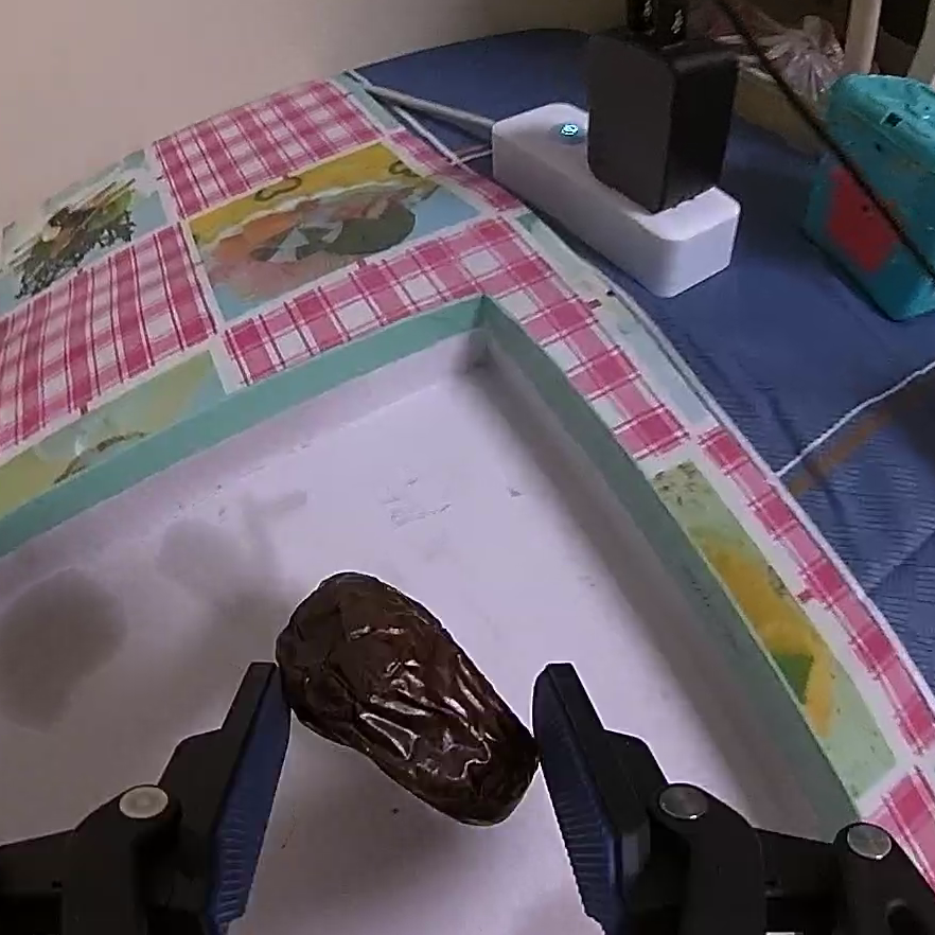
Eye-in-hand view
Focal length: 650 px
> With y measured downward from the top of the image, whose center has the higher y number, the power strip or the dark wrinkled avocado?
the dark wrinkled avocado
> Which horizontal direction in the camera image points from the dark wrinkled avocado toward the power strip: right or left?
right
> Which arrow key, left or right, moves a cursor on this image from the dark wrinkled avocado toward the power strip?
right
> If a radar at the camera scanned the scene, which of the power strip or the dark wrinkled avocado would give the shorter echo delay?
the dark wrinkled avocado
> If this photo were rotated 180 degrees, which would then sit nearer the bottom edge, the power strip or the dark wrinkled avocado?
the power strip
